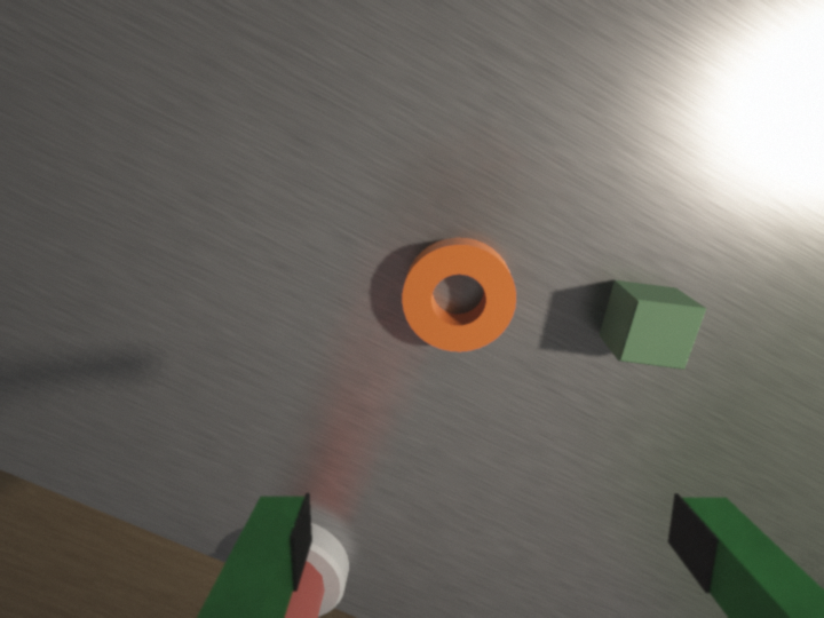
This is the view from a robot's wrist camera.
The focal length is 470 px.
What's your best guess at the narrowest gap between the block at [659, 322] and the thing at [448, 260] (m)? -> 0.059
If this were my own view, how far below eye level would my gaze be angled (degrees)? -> 69
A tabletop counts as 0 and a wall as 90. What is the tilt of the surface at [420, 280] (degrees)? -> 0
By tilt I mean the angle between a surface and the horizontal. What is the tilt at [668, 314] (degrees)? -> 0
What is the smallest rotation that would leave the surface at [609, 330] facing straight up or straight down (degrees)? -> 90
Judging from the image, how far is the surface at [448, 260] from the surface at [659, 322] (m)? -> 0.119
